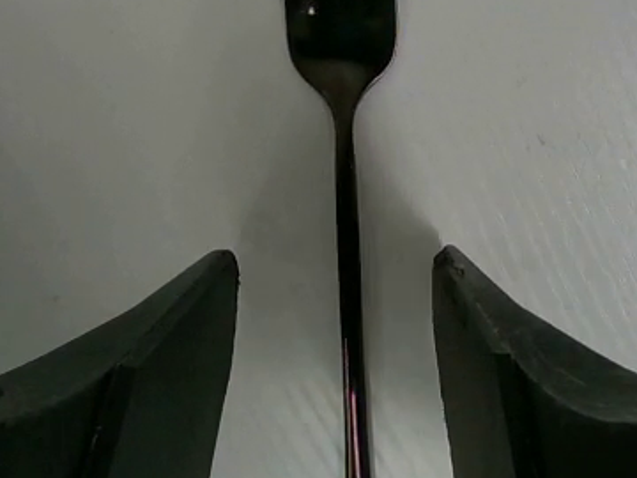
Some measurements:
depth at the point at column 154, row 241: 160 mm
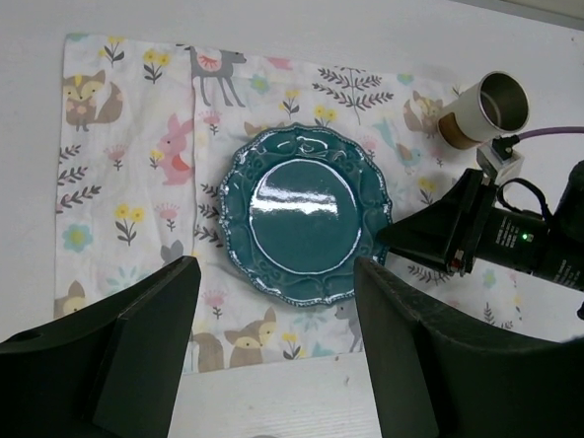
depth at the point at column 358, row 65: 496 mm
